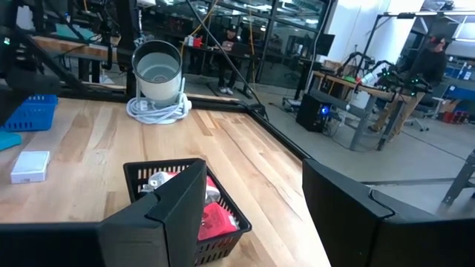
**how far forward must the claw go to be level with the basket near (x=215, y=248)
(Unit: m) Digits only.**
0.100

**Give me the side offset to the white block near (x=28, y=173), measured from the fingertips. (Unit: m) Digits only. Use signs: + is right.**
-0.291

**If we only count the gripper's forward direction, how far is the white block near (x=28, y=173) from the fingertips (m)? Digits only.**
0.186

**To get my fingers lined up with the basket near (x=215, y=248), which way and how far do I move sideways (m)? Digits only. Use signs: + is right.**
-0.033

